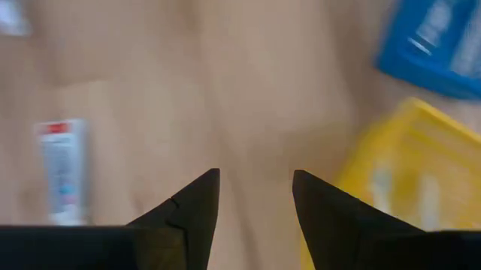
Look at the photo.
The yellow basket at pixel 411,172 lies roughly 17.1 cm from the fingertips.
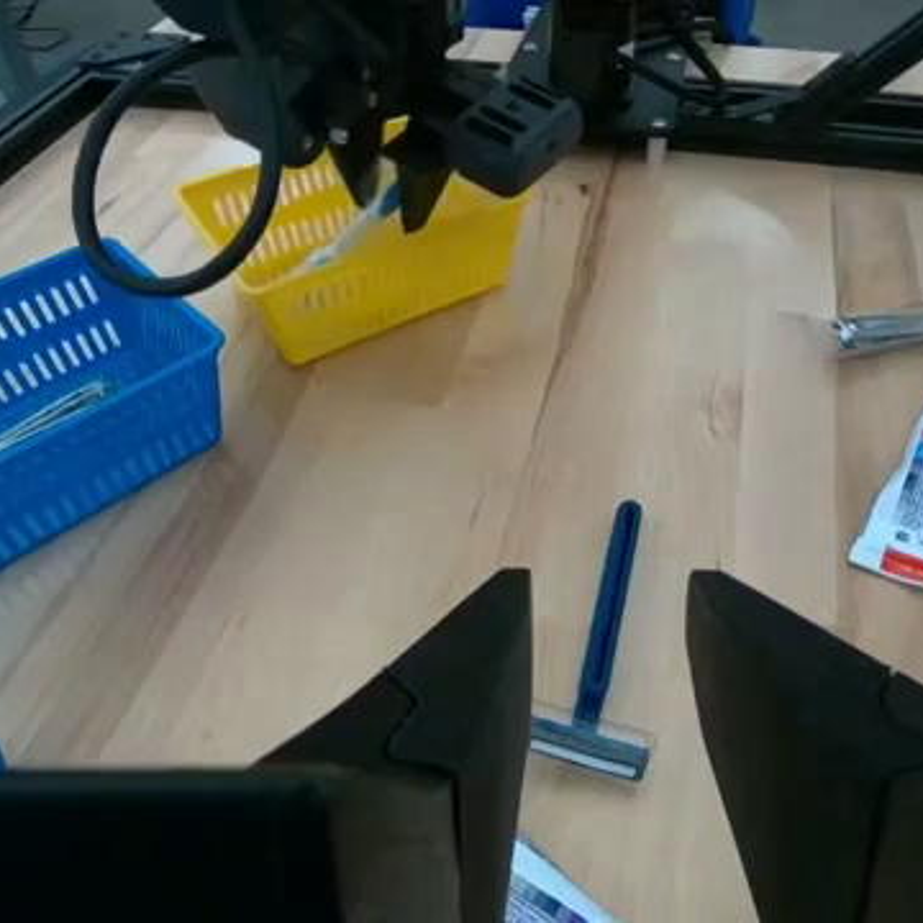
The white tube at pixel 903,547 lies roughly 25.5 cm from the fingertips.
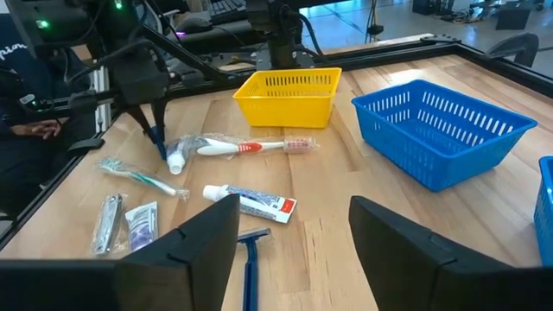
The toothbrush at pixel 300,145 lies roughly 26.6 cm from the fingertips.
